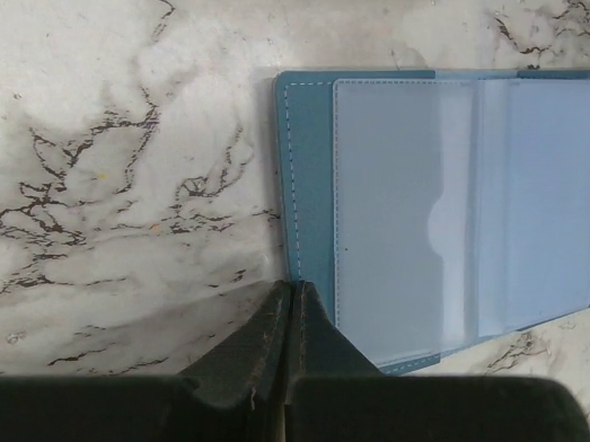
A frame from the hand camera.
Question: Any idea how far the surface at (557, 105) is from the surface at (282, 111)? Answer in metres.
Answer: 0.114m.

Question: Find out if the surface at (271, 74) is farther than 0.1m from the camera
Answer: Yes.

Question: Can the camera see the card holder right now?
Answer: Yes.

